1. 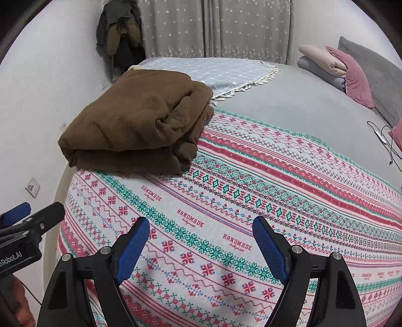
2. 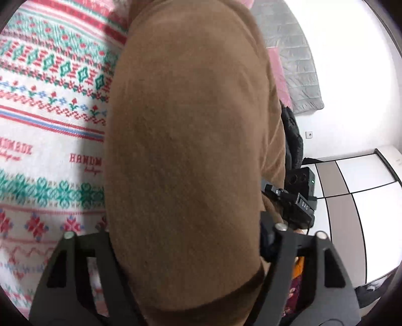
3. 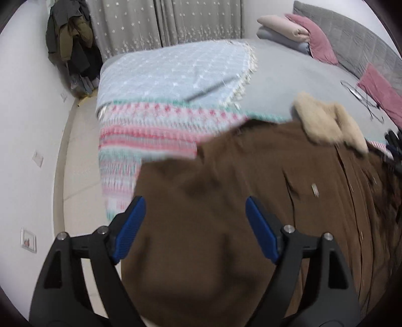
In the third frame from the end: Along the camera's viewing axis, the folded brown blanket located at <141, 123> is 7.4 inches out.
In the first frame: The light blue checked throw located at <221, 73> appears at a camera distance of 21.6 inches.
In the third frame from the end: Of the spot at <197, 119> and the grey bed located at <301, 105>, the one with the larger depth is the grey bed located at <301, 105>.
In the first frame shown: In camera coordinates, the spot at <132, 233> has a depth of 3.5 inches.
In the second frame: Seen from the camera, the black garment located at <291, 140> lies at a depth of 17.5 inches.
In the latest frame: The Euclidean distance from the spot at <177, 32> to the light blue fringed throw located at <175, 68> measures 59.3 inches.
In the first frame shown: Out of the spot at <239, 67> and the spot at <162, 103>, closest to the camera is the spot at <162, 103>.
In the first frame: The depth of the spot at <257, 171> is 9.4 inches.
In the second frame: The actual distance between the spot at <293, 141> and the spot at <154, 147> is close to 20.7 inches.
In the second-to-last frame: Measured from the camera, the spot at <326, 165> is 49.6 inches away.
